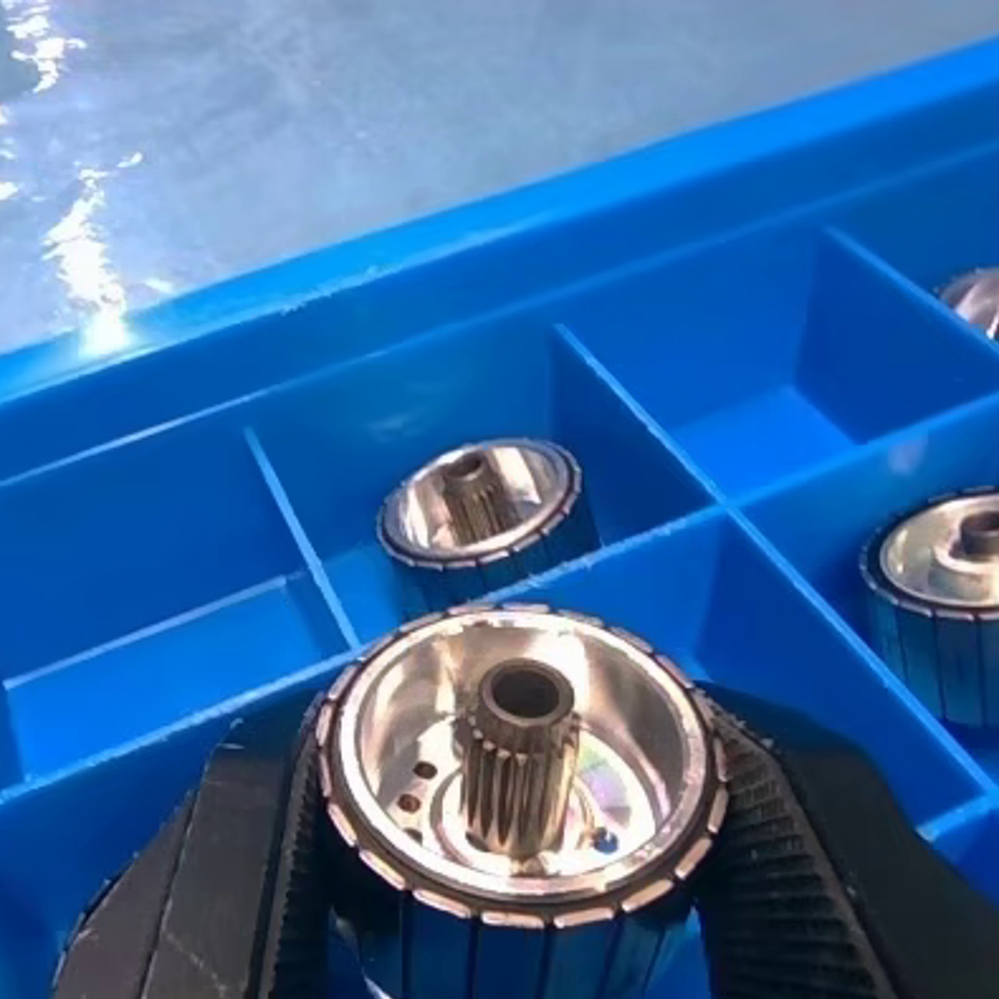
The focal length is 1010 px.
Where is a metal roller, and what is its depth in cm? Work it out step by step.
Position in the image: (517, 810)
Endpoints: (334, 846), (727, 791)
Apparent span = √((727 − 334)² + (846 − 791)²) = 397 px
Real span ≈ 3.2 cm
Depth = focal length × real span / apparent span = 1010 × 3.2 / 397 = 8.1 cm
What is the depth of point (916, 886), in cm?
6.4
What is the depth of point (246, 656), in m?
0.171
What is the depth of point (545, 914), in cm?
7.3
